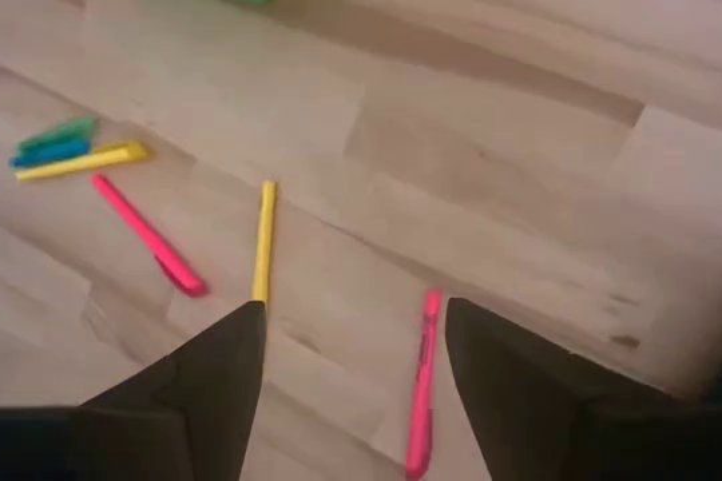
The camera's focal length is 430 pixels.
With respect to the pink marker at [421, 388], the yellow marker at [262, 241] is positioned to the left in the frame.
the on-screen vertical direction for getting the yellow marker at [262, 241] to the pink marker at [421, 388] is down
